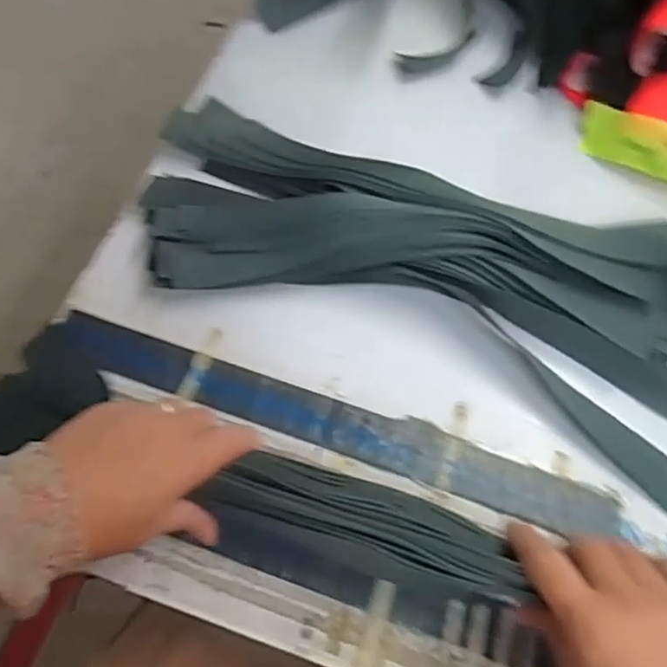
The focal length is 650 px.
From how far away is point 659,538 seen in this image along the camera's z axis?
1.616 ft

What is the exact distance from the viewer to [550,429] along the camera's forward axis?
521 mm

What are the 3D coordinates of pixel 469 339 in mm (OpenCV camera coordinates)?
(112, 4, 538)

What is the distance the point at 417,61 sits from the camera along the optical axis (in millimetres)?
680

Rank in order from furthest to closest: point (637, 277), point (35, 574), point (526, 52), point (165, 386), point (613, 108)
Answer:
1. point (526, 52)
2. point (613, 108)
3. point (637, 277)
4. point (165, 386)
5. point (35, 574)

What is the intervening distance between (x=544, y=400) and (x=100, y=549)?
34.6 centimetres

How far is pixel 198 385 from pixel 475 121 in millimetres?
391

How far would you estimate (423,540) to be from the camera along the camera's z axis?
39.7cm

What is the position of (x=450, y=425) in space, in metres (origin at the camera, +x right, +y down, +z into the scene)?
(0.092, 0.070, 0.518)

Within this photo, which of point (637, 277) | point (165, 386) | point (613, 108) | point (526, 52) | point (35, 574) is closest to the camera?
point (35, 574)

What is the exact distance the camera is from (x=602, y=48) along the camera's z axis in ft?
2.085

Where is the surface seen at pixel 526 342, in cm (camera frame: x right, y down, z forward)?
(15.9, 0.6, 54.3)

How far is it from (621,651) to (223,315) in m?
0.344

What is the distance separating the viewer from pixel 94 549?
341 millimetres

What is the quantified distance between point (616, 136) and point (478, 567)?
17.40 inches

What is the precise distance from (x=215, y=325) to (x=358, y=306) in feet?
0.388

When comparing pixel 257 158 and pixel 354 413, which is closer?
pixel 354 413

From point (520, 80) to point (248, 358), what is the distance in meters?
0.421

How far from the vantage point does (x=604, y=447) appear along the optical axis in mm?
512

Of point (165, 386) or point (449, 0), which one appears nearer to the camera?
point (165, 386)

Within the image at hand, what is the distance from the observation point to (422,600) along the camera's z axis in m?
0.463

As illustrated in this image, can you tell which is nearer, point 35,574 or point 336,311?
point 35,574

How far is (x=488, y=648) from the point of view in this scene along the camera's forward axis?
0.451 meters
